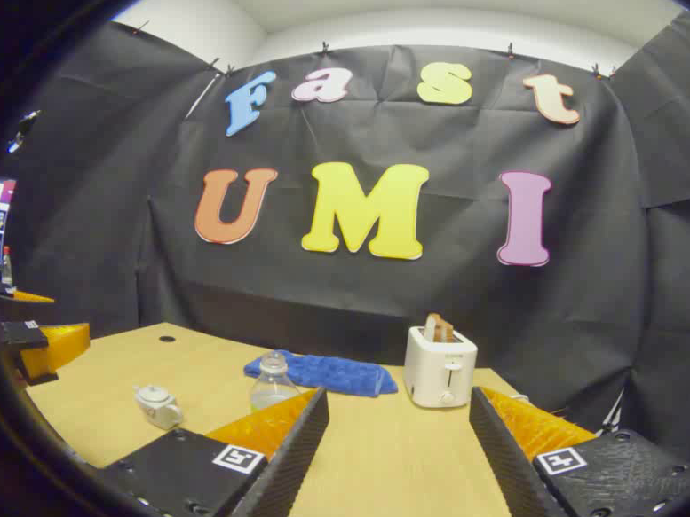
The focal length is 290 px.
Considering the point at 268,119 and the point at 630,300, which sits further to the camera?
the point at 268,119

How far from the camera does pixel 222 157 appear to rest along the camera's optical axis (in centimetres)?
106.0

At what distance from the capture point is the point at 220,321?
94.9 centimetres

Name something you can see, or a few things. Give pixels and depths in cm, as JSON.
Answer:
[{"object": "bottle", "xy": [273, 383], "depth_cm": 28.8}]

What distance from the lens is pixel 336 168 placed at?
882mm

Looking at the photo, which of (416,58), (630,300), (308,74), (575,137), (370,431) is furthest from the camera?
(308,74)

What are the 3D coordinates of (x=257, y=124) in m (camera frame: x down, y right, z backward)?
(-0.625, -0.399, -1.039)

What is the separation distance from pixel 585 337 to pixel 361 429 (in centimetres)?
65.1

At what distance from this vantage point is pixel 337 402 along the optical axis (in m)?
0.542

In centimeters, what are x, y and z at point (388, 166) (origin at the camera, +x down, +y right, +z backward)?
(-32.4, 12.4, -83.5)

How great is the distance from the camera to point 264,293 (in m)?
0.896

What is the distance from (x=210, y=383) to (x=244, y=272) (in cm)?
47.0

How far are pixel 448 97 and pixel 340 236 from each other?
69.2 centimetres

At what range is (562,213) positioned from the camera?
61.8 centimetres

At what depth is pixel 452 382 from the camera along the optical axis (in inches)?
19.28

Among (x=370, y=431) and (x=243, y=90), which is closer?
(x=370, y=431)

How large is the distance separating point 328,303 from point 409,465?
57.0cm

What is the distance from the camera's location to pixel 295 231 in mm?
899
